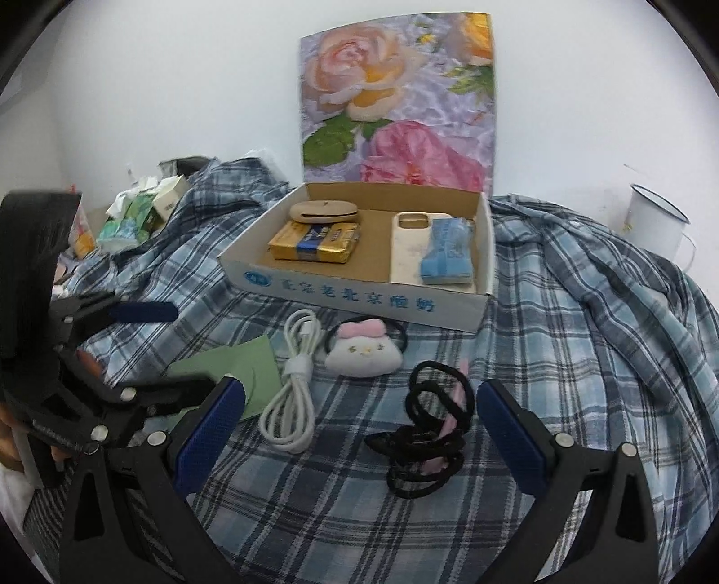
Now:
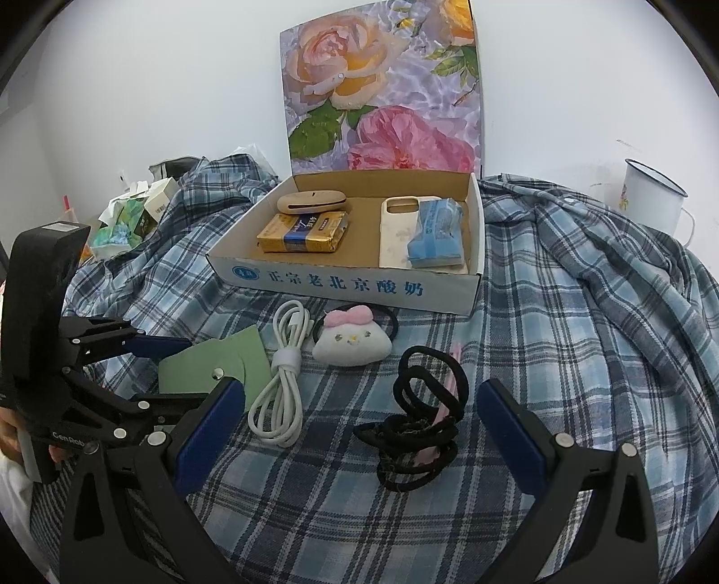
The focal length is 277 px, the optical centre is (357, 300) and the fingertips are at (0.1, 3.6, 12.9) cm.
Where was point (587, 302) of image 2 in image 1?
[587, 324]
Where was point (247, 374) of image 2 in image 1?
[257, 382]
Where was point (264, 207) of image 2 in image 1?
[277, 213]
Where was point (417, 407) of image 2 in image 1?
[425, 419]
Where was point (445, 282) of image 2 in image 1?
[456, 300]
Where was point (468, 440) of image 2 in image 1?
[472, 451]
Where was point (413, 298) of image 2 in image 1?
[423, 314]
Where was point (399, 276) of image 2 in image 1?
[412, 292]
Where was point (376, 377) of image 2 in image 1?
[385, 388]
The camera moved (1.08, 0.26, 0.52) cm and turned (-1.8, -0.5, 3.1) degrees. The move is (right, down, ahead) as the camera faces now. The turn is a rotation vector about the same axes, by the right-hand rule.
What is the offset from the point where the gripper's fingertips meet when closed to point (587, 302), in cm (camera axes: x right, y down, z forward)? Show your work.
Match in image 1: (587, 324)
Lens distortion: too large to triangulate
Depth by eye ≈ 16.3 cm
Right of the camera ≈ 18.1 cm
Down from the camera ≈ 0.1 cm
From the fingertips = (right, down, depth) − fingertips = (18.1, 0.1, 16.3) − (0.1, 3.6, 12.9) = (18.0, -3.5, 3.4) cm
If I closed now, would that point be between the fingertips? no
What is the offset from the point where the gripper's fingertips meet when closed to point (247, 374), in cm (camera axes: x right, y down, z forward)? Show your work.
Match in image 1: (257, 382)
Lens distortion: too large to triangulate
Depth by eye ≈ 17.8 cm
Right of the camera ≈ -7.7 cm
Down from the camera ≈ 5.2 cm
From the fingertips = (right, down, depth) − fingertips = (-7.7, 5.2, 17.8) − (0.1, 3.6, 12.9) = (-7.8, 1.6, 4.9) cm
If I closed now, would that point be between the fingertips? no
